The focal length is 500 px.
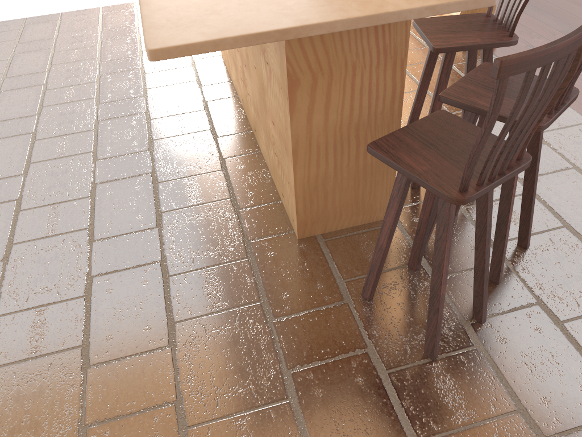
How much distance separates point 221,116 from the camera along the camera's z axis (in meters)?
3.72

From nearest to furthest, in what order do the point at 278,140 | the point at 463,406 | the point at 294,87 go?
the point at 463,406 < the point at 294,87 < the point at 278,140

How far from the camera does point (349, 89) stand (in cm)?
219

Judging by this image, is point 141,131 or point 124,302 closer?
point 124,302

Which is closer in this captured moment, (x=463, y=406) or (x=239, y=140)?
(x=463, y=406)

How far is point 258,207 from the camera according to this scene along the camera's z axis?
2899 millimetres

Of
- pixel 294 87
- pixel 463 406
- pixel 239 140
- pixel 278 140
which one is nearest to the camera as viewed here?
pixel 463 406

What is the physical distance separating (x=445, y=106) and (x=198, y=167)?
1.82m

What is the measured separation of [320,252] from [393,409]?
90cm

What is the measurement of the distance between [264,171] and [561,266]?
1.73 meters

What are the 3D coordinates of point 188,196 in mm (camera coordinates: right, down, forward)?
(-611, -135, 3020)

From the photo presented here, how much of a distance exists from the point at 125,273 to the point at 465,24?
7.04 feet

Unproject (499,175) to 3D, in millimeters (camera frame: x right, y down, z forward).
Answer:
(668, -138, 1616)

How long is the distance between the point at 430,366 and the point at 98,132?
2794 mm

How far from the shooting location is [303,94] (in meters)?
2.15

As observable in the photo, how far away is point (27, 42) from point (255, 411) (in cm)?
470

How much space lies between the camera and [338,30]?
164cm

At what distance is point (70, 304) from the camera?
7.98 feet

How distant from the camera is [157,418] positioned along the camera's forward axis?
1.97m

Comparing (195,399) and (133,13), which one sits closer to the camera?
(195,399)

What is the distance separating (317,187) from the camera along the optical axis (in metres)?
2.50

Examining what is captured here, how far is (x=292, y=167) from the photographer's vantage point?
2.39m

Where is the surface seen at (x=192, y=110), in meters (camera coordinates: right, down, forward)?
(-0.74, -0.82, 3.81)
